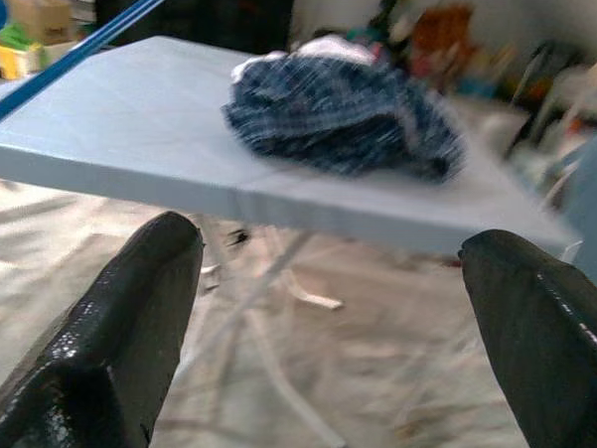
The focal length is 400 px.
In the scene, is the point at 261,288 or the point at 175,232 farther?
the point at 261,288

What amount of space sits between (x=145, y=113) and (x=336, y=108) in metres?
0.274

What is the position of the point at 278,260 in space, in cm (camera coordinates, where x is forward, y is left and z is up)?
(69.5, 3.5, -6.4)

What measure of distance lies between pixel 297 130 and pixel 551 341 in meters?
0.403

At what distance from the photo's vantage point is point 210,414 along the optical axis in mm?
937

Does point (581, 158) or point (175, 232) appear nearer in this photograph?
point (175, 232)

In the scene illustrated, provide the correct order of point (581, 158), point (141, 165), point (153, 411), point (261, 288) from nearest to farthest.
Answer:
point (153, 411) → point (141, 165) → point (261, 288) → point (581, 158)

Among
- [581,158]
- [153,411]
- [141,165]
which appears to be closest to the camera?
[153,411]

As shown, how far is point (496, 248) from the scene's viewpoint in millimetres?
88

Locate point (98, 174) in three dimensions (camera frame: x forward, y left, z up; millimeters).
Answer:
(404, 202, 50)

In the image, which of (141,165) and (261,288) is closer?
(141,165)

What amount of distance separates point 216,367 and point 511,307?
3.495ft

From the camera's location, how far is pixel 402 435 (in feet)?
3.182

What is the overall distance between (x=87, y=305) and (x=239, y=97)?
44.9cm

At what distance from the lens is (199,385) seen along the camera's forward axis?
39.21 inches

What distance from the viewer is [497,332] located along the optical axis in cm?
8.6

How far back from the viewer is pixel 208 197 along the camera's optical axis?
1.331 feet

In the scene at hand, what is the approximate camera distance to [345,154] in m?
0.464

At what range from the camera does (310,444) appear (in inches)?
36.01

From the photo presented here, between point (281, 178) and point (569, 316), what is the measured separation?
15.31 inches

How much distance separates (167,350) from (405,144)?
16.85 inches

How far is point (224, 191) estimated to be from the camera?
0.405 meters

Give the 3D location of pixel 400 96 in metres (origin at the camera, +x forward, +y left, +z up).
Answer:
(0.437, -0.112, 0.139)
